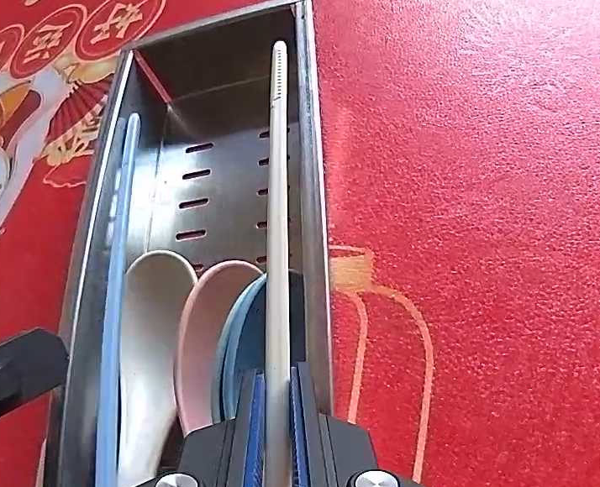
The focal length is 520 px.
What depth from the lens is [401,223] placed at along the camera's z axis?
197 millimetres

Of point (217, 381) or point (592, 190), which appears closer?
point (217, 381)

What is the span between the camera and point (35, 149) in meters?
0.284

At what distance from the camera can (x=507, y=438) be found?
0.496 feet

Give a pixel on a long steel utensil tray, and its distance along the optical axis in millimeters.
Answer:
(315, 175), 167 millimeters

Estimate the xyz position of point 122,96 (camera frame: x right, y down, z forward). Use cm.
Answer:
(-7.9, -6.7, 21.8)

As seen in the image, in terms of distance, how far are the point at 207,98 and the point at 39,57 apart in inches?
7.11

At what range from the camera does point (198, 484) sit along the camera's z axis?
0.076 metres

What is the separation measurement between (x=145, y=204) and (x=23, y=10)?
322mm

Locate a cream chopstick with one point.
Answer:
(277, 209)

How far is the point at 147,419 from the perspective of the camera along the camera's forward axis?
0.171 m

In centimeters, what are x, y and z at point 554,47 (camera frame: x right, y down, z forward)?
(12.4, -9.6, 21.8)

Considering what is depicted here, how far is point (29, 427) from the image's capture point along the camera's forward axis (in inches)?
7.80

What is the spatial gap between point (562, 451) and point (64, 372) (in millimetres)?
161

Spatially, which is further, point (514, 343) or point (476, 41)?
point (476, 41)

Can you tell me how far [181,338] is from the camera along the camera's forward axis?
0.167 metres

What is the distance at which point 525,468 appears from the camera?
14.5 centimetres

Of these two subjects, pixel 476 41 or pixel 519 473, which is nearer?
pixel 519 473

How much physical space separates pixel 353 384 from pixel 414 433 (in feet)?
0.090
